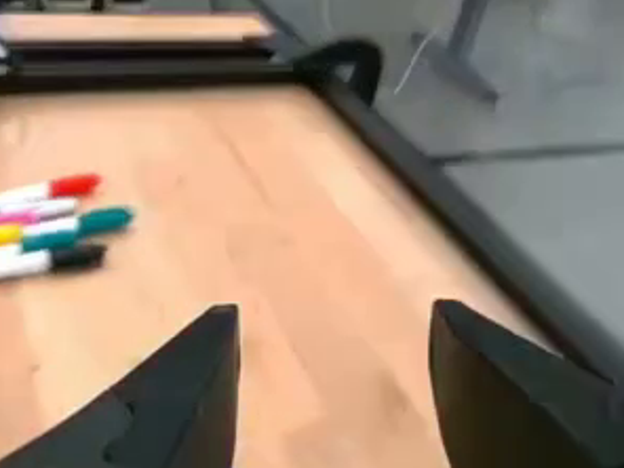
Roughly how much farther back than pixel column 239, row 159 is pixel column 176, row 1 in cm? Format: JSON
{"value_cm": 222.7}
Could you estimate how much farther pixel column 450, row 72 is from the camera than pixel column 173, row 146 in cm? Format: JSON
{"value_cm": 247.7}
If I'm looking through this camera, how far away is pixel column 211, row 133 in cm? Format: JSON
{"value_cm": 54.9}
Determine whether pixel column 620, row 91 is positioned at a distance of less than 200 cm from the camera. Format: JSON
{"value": false}
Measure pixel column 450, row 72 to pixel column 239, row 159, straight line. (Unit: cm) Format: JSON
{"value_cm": 263.8}
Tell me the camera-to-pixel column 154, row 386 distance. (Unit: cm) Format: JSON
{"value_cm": 7.5}
